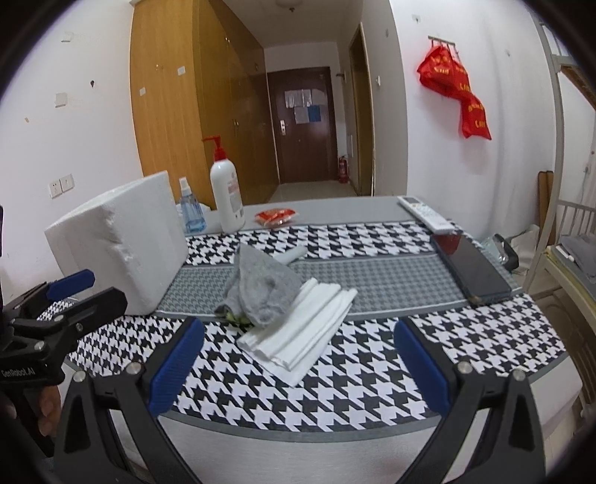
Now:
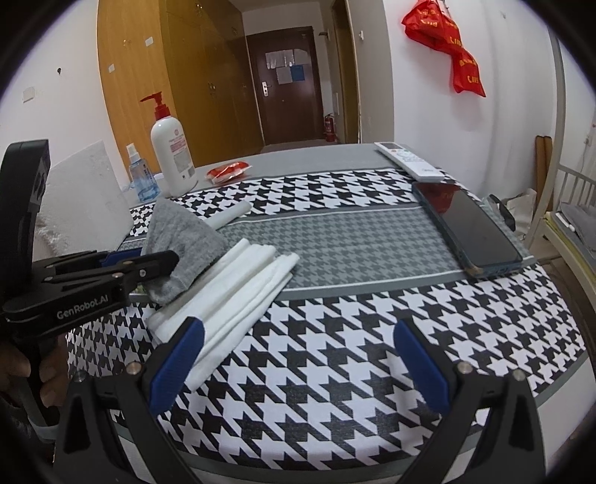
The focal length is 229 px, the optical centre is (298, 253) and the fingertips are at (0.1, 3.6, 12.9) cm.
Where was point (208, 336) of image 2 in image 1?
[302, 344]
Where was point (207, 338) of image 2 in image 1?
[301, 348]
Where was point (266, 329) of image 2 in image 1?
[341, 340]
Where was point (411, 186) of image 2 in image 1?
[429, 237]
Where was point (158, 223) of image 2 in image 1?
[246, 264]
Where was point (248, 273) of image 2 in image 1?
[324, 303]
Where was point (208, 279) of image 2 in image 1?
[291, 305]
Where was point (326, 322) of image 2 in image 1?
[381, 334]
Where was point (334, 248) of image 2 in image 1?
[379, 286]
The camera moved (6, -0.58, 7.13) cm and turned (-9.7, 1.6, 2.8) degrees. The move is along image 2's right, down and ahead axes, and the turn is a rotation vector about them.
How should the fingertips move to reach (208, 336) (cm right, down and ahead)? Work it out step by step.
Same point in image 1: (302, 344)
Lens distortion: too large to triangulate
Estimated depth ≈ 13.5 cm
Right of the camera ≈ -5.9 cm
Down from the camera ≈ 5.4 cm
From the fingertips = (right, down, depth) - fingertips = (-5.9, 5.4, 13.5) - (0.1, 3.6, 12.9) = (-6.0, 1.8, 0.6) cm
Would the fingertips close on that exact spot? no
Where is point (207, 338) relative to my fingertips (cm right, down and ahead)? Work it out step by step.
Same point in image 1: (301, 348)
Lens distortion: too large to triangulate
Estimated depth ≈ 13.4 cm
Right of the camera ≈ -6.0 cm
Down from the camera ≈ 5.6 cm
From the fingertips = (right, down, depth) - fingertips = (-6.0, 5.6, 13.4) - (0.1, 3.6, 12.9) = (-6.1, 2.0, 0.5) cm
Would the fingertips close on that exact spot? no
